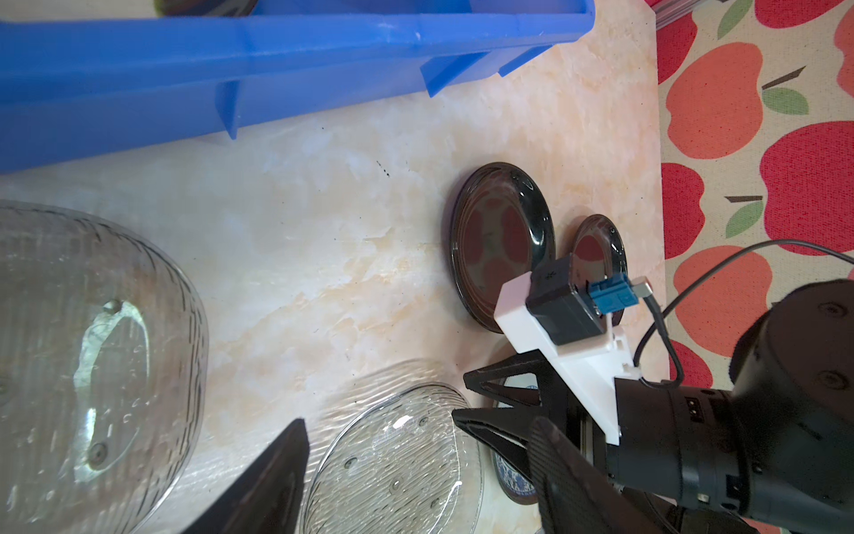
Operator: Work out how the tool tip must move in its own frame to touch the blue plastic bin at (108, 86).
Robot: 8.2 cm to the left, then 9.1 cm up, then 3.0 cm forward
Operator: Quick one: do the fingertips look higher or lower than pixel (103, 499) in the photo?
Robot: Higher
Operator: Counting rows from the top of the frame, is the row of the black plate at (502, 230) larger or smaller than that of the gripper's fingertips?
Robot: Smaller
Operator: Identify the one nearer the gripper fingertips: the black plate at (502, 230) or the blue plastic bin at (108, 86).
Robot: The blue plastic bin
